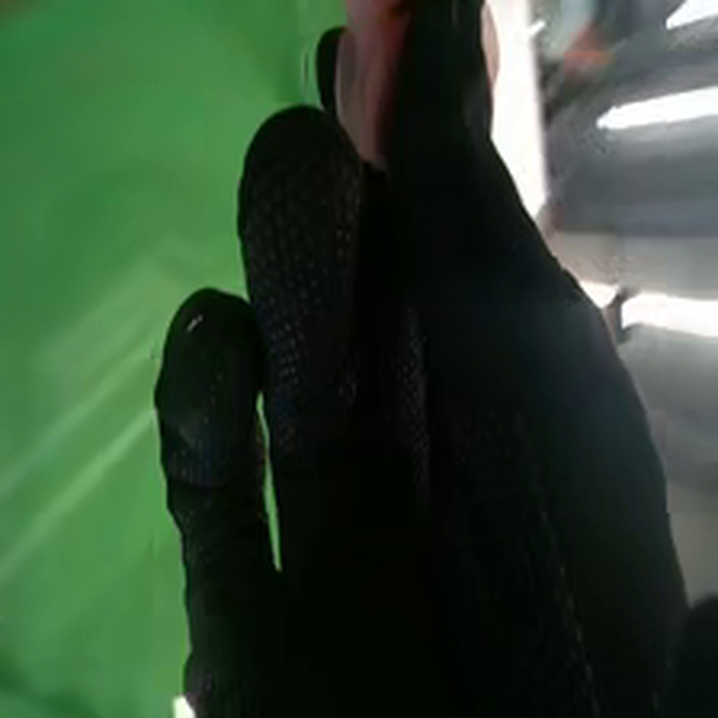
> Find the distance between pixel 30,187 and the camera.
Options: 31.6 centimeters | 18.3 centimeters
31.6 centimeters
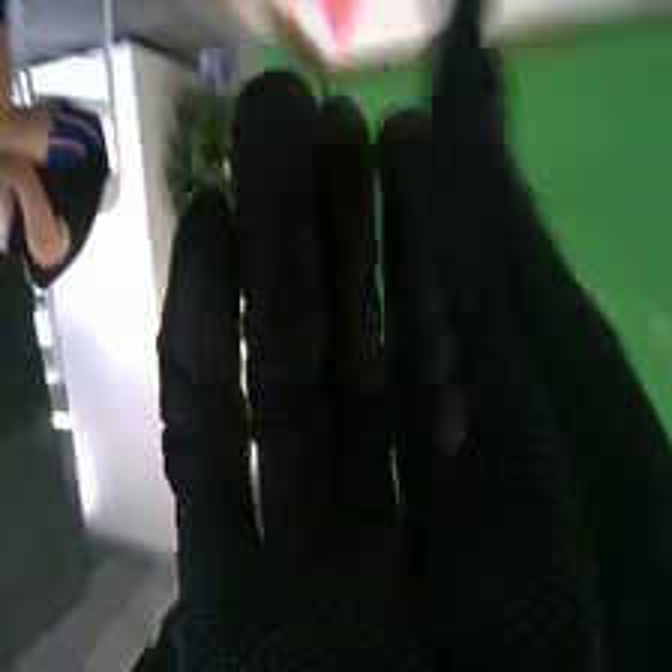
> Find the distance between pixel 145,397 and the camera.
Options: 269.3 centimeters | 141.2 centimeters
269.3 centimeters
